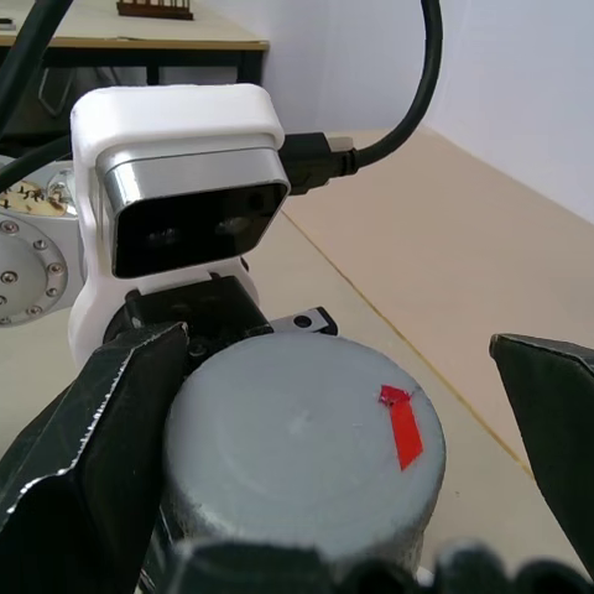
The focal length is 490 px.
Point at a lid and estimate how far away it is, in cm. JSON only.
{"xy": [301, 447], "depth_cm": 7.6}
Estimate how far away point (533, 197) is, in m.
0.694
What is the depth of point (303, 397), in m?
0.084
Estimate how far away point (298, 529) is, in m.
0.070
